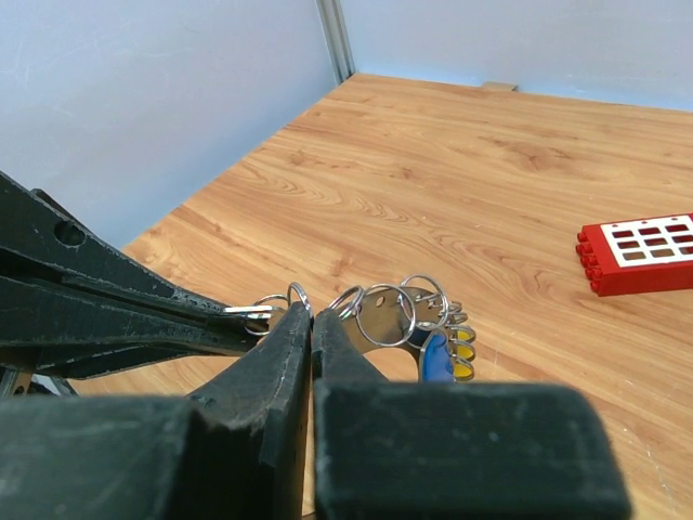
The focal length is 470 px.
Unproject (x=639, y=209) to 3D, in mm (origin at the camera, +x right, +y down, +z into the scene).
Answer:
(303, -52, 487)

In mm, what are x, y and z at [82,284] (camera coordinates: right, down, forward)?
(-82, 8, 141)

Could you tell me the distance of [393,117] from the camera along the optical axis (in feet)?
2.438

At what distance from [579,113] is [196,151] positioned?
58.0 centimetres

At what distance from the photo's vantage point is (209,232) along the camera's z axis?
0.634 metres

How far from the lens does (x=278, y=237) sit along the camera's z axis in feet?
1.940

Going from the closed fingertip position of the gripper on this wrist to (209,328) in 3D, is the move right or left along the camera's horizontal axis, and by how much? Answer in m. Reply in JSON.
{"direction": "left", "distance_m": 0.039}

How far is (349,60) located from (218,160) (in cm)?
34.0

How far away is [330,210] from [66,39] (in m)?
0.404

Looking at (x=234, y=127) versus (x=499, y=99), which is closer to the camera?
(x=499, y=99)

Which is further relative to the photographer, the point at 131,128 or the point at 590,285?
the point at 131,128

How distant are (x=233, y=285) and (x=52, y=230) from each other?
41.6cm

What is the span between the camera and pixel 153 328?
0.153 meters

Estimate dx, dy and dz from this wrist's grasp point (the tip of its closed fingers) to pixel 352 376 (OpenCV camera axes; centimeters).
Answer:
(1.2, 0.5, -6.2)

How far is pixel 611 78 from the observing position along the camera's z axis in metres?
0.630

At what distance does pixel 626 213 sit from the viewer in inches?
19.22

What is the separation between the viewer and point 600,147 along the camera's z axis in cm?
57.2

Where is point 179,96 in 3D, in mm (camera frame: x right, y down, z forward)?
(-261, -254, 713)

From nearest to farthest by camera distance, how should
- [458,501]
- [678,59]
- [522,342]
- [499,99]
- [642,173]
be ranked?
[458,501]
[522,342]
[642,173]
[678,59]
[499,99]

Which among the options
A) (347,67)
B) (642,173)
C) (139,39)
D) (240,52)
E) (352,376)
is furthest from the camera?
(347,67)

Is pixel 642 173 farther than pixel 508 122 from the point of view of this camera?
No

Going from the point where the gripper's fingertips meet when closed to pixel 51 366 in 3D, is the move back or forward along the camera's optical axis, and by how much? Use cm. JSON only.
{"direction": "forward", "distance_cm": 2.0}

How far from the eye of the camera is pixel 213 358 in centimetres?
47.3

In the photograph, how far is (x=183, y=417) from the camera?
36 millimetres

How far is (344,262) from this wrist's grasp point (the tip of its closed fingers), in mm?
383

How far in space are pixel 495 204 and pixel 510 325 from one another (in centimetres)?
17.3

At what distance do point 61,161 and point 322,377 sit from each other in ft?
2.220
